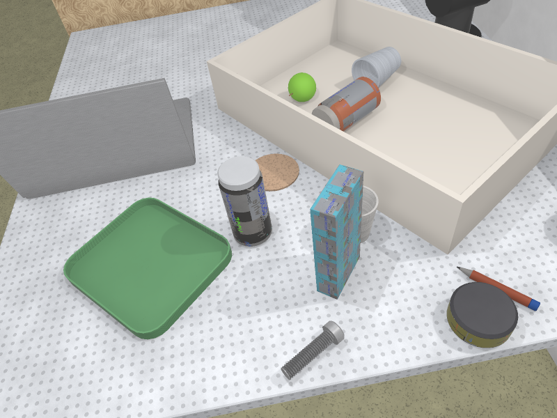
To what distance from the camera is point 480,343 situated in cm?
58.6

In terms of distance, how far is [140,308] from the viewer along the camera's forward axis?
691mm

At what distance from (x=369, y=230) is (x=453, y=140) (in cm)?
29.7

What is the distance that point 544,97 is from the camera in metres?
0.847

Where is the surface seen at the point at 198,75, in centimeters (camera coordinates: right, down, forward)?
(-20.2, -33.7, 113.4)

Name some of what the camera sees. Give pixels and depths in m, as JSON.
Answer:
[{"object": "tray", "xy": [148, 266], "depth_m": 0.744}, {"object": "box", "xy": [337, 230], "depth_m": 0.551}, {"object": "marker", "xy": [506, 289], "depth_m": 0.634}, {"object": "laptop", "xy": [95, 138], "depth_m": 0.793}]

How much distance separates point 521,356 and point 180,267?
3.276ft

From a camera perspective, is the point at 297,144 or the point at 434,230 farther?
the point at 297,144

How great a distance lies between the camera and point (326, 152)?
79.3cm

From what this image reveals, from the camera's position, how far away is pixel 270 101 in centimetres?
83.8

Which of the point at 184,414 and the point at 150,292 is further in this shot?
the point at 150,292

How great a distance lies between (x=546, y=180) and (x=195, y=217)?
61.9cm

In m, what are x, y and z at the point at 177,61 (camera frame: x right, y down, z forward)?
(-0.268, -0.392, 1.193)

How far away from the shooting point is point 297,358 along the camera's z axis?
59.0cm

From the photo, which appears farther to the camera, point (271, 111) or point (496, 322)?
point (271, 111)

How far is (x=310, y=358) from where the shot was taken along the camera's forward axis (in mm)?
596

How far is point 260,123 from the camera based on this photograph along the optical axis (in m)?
0.918

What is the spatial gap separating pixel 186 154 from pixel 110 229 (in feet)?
0.660
